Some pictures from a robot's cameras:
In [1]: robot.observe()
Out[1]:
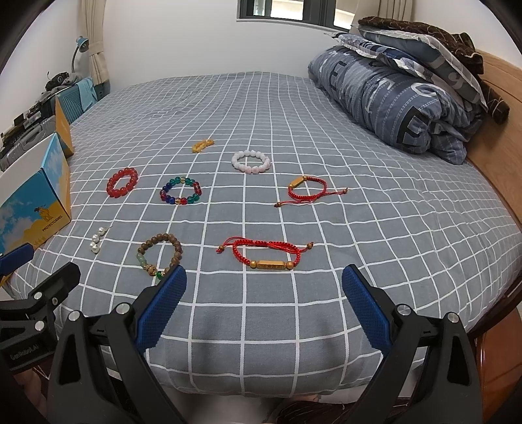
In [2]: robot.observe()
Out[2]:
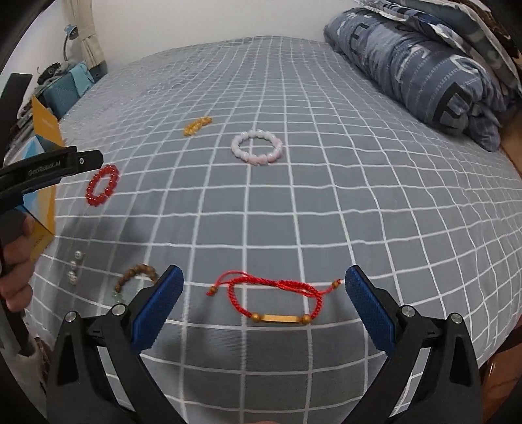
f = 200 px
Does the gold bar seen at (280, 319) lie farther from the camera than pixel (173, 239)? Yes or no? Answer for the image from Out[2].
No.
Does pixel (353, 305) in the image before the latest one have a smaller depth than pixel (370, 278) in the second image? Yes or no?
Yes.
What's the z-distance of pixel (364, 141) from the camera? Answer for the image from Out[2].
10.7 in.
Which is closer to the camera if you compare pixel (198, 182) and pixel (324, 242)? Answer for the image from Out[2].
Pixel (324, 242).
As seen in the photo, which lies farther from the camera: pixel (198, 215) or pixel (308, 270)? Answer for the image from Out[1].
Pixel (198, 215).
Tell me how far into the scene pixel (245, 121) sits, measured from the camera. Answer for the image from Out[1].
21.7 in.
